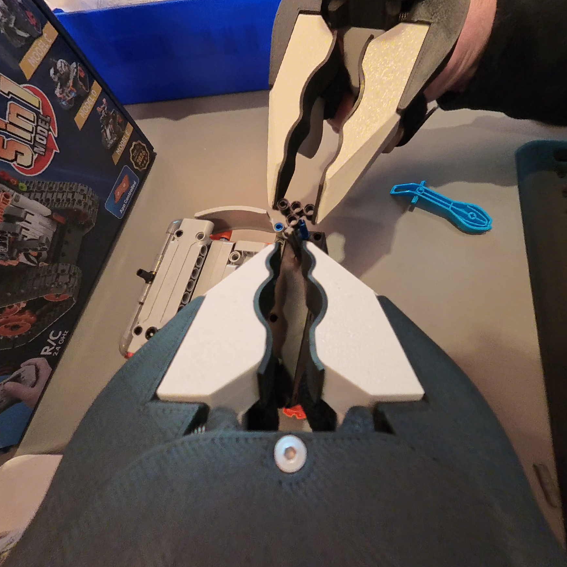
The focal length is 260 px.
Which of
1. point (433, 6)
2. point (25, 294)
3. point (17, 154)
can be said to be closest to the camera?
point (433, 6)

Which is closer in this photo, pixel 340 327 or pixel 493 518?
pixel 493 518

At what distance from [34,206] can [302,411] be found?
0.822 feet

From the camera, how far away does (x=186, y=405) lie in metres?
0.063

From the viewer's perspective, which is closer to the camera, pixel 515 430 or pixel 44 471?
pixel 515 430

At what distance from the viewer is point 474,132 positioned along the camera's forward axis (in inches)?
11.01

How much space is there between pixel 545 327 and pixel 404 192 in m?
0.168

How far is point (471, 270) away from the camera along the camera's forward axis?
0.241 meters

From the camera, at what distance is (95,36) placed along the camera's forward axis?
0.856 feet

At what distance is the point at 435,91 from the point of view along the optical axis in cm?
17.0

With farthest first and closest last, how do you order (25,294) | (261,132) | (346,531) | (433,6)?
(261,132), (25,294), (433,6), (346,531)

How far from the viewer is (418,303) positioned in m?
0.238

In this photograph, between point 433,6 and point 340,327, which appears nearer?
point 340,327

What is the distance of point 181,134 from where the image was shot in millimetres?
325

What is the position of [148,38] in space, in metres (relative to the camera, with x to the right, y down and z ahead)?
(-0.138, -0.254, 0.264)

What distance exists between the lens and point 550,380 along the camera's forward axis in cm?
20.6

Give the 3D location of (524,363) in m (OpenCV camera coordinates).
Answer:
(0.203, 0.066, 0.216)

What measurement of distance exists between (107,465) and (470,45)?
0.865 ft

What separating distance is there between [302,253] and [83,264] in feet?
0.789

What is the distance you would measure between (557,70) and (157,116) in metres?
0.398

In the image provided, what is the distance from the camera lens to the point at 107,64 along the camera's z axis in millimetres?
290

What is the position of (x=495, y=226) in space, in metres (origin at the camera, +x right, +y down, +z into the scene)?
(0.211, -0.057, 0.249)

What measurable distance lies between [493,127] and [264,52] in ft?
0.888
